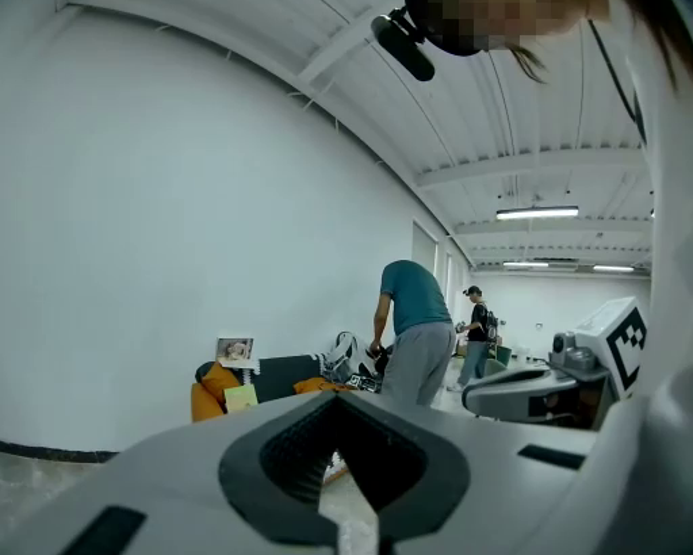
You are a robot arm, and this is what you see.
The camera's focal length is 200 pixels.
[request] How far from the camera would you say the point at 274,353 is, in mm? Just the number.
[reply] 1288
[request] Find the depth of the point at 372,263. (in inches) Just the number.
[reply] 83.6
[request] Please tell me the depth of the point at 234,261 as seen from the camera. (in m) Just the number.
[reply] 1.121
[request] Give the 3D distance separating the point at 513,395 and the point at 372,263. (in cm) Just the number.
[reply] 201.0
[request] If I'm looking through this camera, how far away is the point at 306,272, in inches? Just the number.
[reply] 59.4
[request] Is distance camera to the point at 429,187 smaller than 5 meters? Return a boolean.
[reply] true
